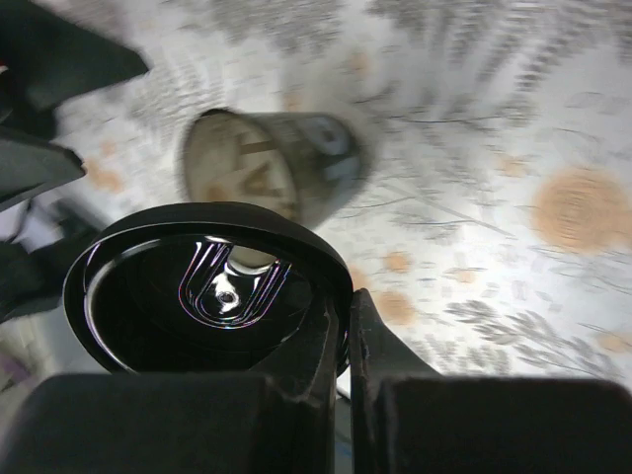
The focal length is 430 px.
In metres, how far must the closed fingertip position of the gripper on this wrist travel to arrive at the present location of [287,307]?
0.02

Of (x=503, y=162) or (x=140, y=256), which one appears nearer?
(x=140, y=256)

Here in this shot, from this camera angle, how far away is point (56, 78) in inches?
9.37

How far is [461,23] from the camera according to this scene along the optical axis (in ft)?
0.72

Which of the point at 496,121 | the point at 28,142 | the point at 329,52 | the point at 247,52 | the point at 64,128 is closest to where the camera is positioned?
the point at 28,142

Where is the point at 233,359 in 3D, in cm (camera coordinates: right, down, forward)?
(-3.1, 4.7, 16.6)

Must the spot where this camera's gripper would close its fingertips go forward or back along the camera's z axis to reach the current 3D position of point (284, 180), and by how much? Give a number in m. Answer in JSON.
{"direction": "forward", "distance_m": 0.063}

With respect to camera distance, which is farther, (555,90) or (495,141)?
(495,141)

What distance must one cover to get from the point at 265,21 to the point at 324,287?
0.770 feet

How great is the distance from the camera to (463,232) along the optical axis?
25.8cm

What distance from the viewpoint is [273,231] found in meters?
0.12

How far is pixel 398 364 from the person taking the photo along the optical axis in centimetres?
7.9

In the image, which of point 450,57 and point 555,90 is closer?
point 555,90

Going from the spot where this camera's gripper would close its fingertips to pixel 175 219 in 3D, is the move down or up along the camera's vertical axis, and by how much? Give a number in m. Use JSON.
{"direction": "up", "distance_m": 0.025}

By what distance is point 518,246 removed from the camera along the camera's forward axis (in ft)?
0.79

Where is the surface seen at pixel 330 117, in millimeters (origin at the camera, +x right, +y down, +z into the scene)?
(10, -76, 271)

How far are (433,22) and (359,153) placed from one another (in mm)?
87

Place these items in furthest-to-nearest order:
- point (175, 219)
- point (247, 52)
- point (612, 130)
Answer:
point (247, 52), point (612, 130), point (175, 219)

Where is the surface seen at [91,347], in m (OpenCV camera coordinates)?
(-0.073, 0.036, 0.143)

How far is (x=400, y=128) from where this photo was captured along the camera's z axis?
0.26 m

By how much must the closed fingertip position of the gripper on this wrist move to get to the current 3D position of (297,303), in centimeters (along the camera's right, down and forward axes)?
(-1.7, 0.3, 0.0)

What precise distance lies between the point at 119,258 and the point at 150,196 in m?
0.36

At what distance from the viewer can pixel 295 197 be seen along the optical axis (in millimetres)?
215

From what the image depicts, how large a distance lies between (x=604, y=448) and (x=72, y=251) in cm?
59.5

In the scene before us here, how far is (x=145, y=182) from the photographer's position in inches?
18.04

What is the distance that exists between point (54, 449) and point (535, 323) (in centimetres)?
26.9

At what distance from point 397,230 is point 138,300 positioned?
0.599 feet
